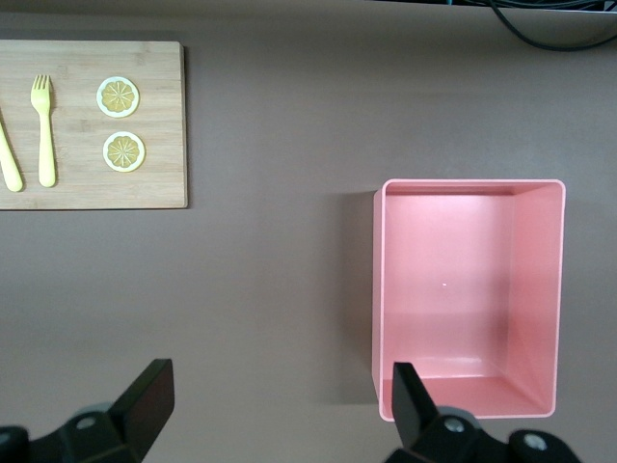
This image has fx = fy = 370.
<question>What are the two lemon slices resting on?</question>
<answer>The lemon slices are on a light wooden board.</answer>
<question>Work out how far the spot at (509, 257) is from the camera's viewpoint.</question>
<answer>0.592 meters</answer>
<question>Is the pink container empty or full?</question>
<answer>The pink container is empty.</answer>
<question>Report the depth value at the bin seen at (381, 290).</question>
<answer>0.494 meters</answer>
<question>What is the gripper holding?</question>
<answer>Nothing</answer>
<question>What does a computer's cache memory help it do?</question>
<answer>It keeps frequently used data close at hand so the processor can get it faster.</answer>
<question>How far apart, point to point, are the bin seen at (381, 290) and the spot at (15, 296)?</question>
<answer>0.552 meters</answer>
